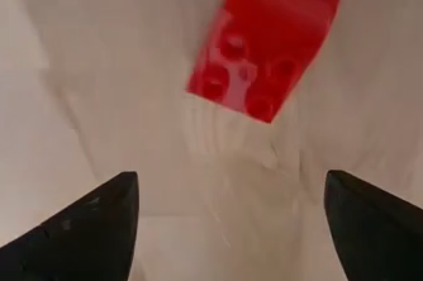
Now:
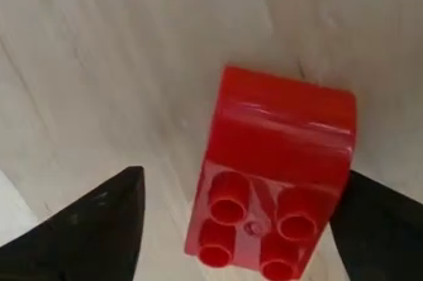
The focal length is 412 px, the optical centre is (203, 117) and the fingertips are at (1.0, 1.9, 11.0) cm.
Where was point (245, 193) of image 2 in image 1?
[245, 42]
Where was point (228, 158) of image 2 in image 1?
[237, 12]
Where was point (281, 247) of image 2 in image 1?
[264, 93]
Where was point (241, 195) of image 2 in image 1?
[243, 42]
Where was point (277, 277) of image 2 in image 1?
[257, 114]
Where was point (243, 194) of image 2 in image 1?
[244, 42]
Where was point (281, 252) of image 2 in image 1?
[264, 92]
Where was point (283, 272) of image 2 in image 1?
[262, 109]
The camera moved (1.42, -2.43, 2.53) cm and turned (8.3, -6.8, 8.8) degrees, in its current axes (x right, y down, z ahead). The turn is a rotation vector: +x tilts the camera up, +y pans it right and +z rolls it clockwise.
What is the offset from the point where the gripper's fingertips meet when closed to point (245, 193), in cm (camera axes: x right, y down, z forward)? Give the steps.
Same point in image 1: (245, 42)
Lens distortion: small
Without the rotation = (245, 42) rotated by (-8.3, 6.8, -8.8) degrees = (286, 92)
Shift in y = 92 − 193 = -101 px
Pixels from centre = 92 − 117 = -25 px
Depth = (focal length × move down − pixels from centre × move ahead) / shift = (412 × (-2.43) − (-25) × 2.53) / (-101) = (-1001.16 − (-63.25)) / (-101) = -937.91 / (-101) = 9.3 cm
Right of the camera = (x − centre x) × depth / focal length = (245 − 203) × 9.3 / 412 = 0.9 cm
Down from the camera = (y − centre y) × depth / focal length = (193 − 117) × 9.3 / 412 = 1.7 cm
From the fingertips = (right, down, depth) − fingertips = (0.9, 1.7, 9.3) − (1.0, 1.9, 11.0) = (-0.1, -0.2, -1.7) cm
Would the fingertips close on that exact spot? yes
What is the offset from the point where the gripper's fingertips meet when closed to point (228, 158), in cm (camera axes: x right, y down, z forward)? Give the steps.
Same point in image 1: (237, 12)
Lens distortion: small
Without the rotation = (237, 12) rotated by (-8.3, 6.8, -8.8) degrees = (273, 65)
Shift in y = 65 − 158 = -93 px
Pixels from centre = 65 − 117 = -52 px
Depth = (focal length × move down − pixels from centre × move ahead) / shift = (412 × (-2.43) − (-52) × 2.53) / (-93) = (-1001.16 − (-131.56)) / (-93) = -869.6 / (-93) = 9.4 cm
Right of the camera = (x − centre x) × depth / focal length = (228 − 203) × 9.4 / 412 = 0.6 cm
Down from the camera = (y − centre y) × depth / focal length = (158 − 117) × 9.4 / 412 = 0.9 cm
From the fingertips = (right, down, depth) − fingertips = (0.6, 0.9, 9.4) − (1.0, 1.9, 11.0) = (-0.4, -1.0, -1.6) cm
Would the fingertips close on that exact spot? maybe
